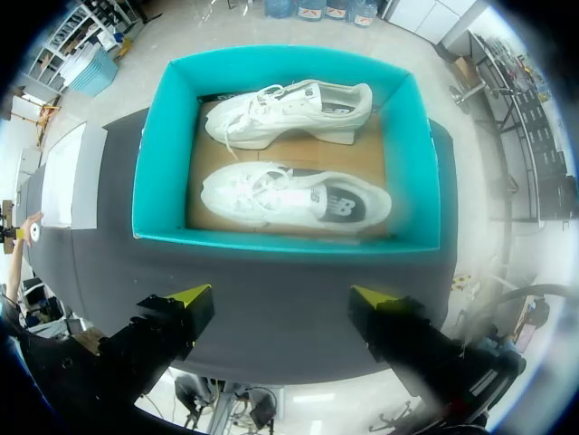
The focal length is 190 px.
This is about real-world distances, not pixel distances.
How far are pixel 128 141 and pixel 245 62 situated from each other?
366 millimetres

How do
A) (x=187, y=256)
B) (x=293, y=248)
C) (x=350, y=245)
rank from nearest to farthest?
(x=293, y=248) → (x=350, y=245) → (x=187, y=256)

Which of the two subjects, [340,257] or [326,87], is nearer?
[326,87]

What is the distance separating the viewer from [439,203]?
0.190 meters

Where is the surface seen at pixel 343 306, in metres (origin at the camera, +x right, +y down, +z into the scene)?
(0.123, 0.178, 0.350)

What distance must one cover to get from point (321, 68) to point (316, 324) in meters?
0.476

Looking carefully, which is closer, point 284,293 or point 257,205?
point 257,205

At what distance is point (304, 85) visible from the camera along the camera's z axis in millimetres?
236

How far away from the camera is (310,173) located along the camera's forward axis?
0.264m

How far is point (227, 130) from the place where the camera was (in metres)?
0.274

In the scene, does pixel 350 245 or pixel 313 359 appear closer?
pixel 350 245

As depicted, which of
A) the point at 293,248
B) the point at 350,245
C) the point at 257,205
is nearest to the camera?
the point at 293,248

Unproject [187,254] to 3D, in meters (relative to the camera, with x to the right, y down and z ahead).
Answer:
(-0.192, 0.068, 0.346)

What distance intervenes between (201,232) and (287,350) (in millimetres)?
308

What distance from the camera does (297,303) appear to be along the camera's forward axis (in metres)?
0.349

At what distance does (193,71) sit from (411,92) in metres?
0.364

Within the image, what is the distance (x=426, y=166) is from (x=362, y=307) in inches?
9.27

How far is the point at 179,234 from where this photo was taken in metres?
0.232

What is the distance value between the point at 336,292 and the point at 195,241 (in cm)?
28.3

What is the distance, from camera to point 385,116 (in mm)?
303

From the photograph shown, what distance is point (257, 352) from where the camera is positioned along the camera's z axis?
13.79 inches

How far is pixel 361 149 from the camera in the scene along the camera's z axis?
0.336 metres

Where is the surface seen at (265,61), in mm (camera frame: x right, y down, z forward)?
(-28, -249, 223)
